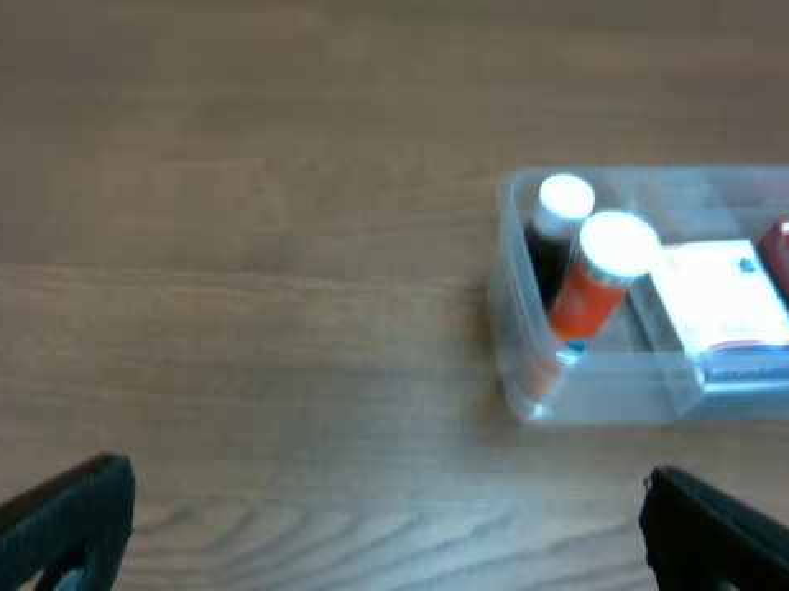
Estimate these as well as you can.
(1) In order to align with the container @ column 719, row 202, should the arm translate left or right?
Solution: right
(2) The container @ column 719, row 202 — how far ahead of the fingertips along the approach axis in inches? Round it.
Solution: 10
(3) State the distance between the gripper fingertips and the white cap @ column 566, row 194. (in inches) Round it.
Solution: 9
